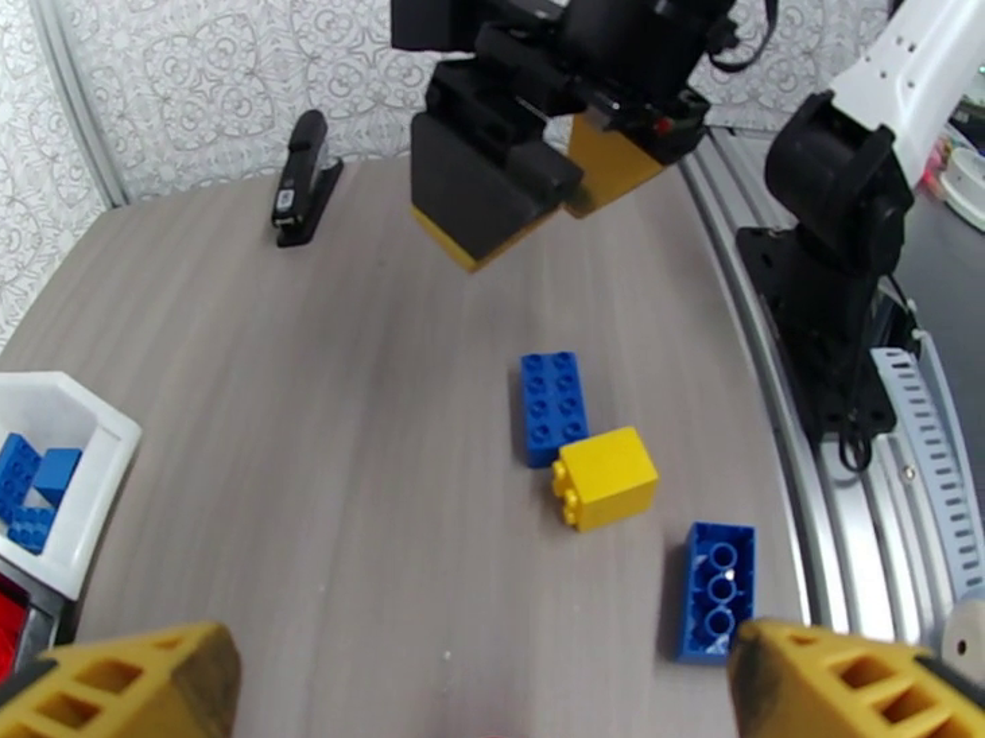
After mirroring the image left-to-right, on which side of the gripper, right or left, would the square yellow studded brick located at <605, 473> sit? Left.
If the photo were mistakenly rotated 180 degrees and then flipped left-to-right, which side of centre would the white bin located at <47, 407> be on, left or right? Left.
